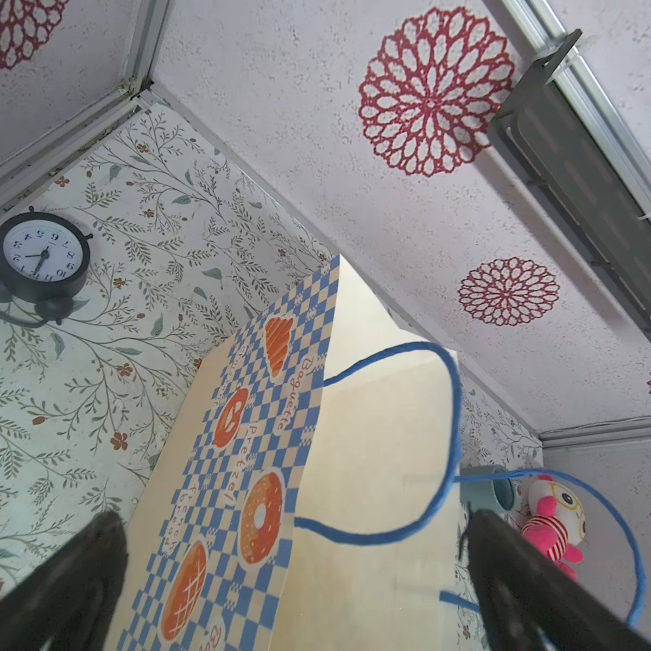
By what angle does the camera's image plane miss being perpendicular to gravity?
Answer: 44°.
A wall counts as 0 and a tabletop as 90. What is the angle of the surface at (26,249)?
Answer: 85°.
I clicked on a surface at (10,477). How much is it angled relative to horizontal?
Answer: 0°.
